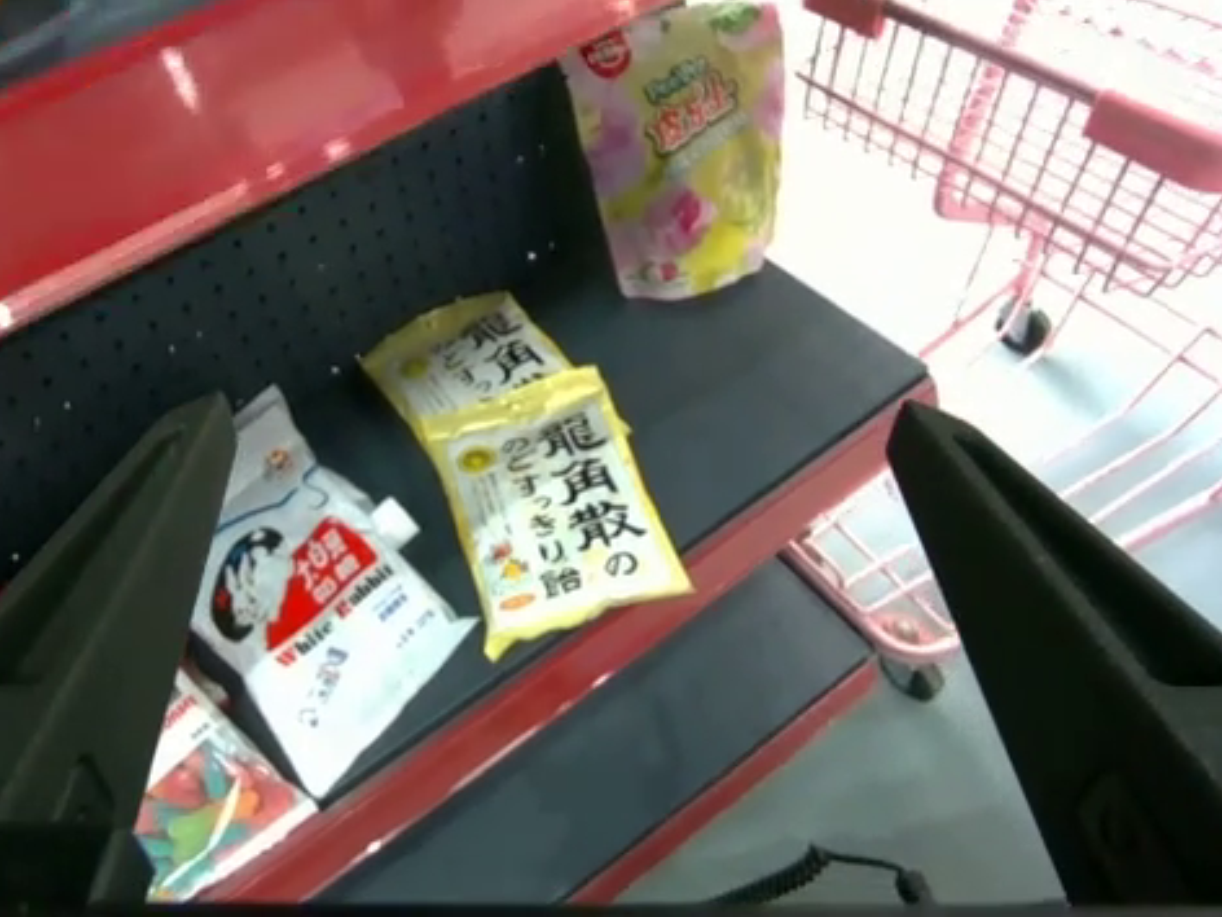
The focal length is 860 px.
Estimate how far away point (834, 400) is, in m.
0.619
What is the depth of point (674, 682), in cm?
91.0
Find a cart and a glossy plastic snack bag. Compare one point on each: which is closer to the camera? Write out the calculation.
Cart: pixel (1111, 125), depth ≈ 45.2 cm
Glossy plastic snack bag: pixel (679, 79), depth ≈ 60.3 cm
Compare the depths: 45.2 < 60.3
Closer to the camera: cart
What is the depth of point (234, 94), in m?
0.190
